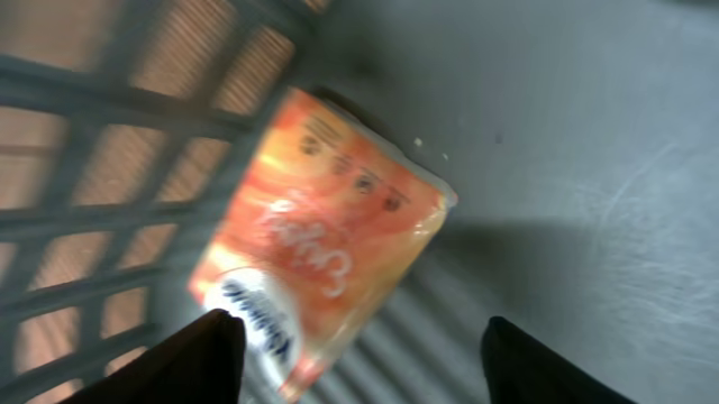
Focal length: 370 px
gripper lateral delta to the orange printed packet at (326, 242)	8 millimeters to the left.
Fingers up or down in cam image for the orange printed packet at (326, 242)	Up.
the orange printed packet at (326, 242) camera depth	97 millimeters.
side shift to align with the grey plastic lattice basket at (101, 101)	54 millimeters to the left.
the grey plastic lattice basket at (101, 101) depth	76 millimeters.
